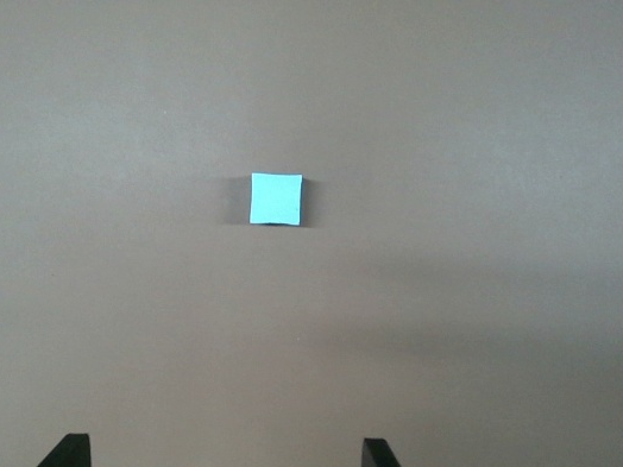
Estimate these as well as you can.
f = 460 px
The breadth of the blue block at pixel x=277, y=200 is about 59 mm.
The z-distance from the camera to the blue block at pixel x=277, y=200 is 546 mm.
